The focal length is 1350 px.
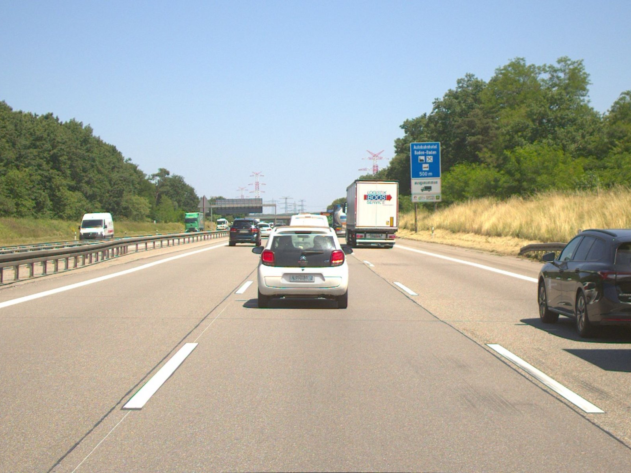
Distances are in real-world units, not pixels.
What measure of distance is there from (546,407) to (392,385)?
6.15 ft

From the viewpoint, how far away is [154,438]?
949 cm

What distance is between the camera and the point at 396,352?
16077 millimetres

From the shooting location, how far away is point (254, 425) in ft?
34.2

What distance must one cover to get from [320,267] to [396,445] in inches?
506

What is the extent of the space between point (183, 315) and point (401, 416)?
1114 cm

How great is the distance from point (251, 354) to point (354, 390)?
341 centimetres

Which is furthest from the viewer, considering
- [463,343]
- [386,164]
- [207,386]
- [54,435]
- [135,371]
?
[386,164]

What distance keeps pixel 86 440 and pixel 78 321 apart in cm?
1090

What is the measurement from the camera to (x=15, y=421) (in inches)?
407

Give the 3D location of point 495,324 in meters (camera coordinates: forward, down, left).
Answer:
(20.94, 1.36, -2.79)

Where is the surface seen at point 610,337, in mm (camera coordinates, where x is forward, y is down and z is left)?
(16883, 1250, -3684)

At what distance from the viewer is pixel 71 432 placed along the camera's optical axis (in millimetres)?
9776

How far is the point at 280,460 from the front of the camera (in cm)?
876

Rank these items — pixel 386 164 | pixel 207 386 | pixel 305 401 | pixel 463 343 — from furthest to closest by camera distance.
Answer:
pixel 386 164 → pixel 463 343 → pixel 207 386 → pixel 305 401

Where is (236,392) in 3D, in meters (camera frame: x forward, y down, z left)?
(12.15, 1.39, 0.72)

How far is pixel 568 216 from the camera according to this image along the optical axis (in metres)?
69.0

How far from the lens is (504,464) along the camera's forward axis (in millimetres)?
8666

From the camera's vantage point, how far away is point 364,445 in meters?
9.35

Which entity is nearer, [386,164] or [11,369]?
[11,369]

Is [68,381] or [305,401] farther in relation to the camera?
[68,381]

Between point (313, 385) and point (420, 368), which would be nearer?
point (313, 385)

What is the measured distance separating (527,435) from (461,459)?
1.20m
